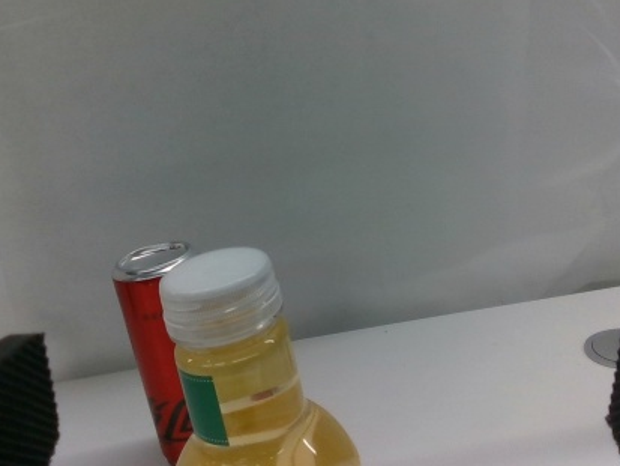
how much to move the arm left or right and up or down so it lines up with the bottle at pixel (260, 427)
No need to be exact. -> left: 22 mm, then down: 73 mm
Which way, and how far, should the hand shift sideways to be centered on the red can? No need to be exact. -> left: 109 mm
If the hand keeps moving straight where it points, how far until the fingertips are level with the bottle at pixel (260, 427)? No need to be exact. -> roughly 80 mm
